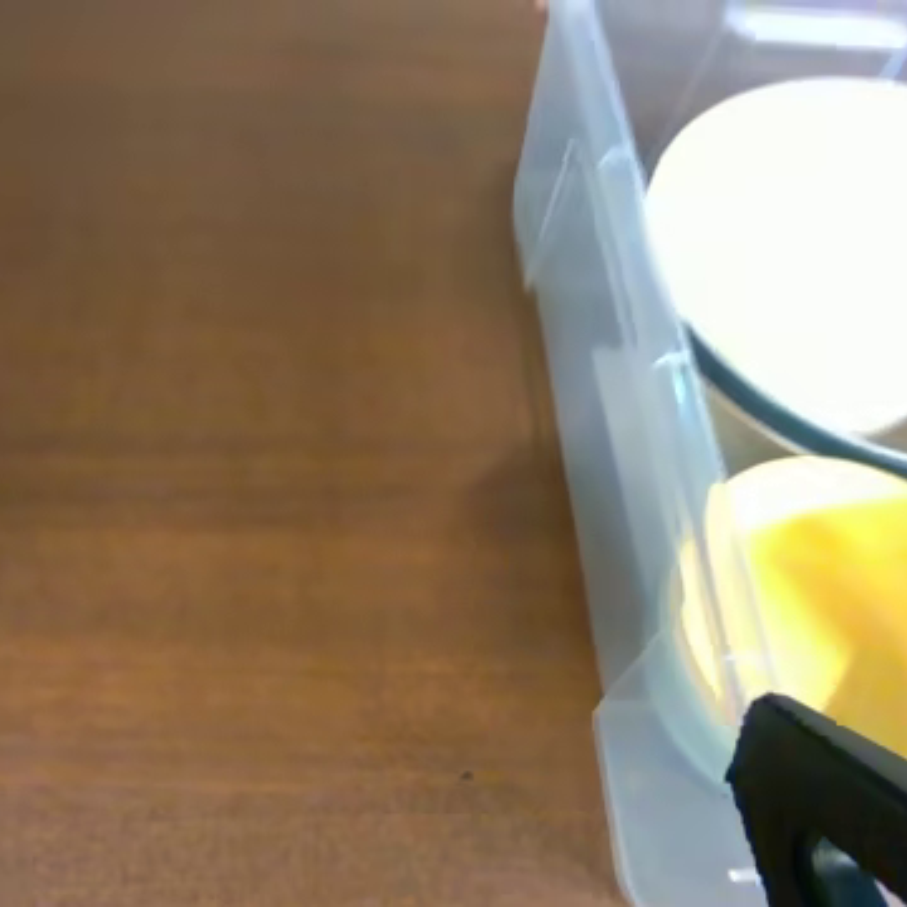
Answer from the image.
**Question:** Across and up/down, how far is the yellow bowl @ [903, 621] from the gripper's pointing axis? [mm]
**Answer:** Move the gripper 193 millimetres to the right and 105 millimetres down.

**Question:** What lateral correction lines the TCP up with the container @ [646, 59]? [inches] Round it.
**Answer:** 5 inches to the right or so.

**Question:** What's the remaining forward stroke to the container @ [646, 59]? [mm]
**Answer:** That'd be 357 millimetres.

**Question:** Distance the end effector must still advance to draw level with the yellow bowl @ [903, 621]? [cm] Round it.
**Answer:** The yellow bowl @ [903, 621]: 16 centimetres.

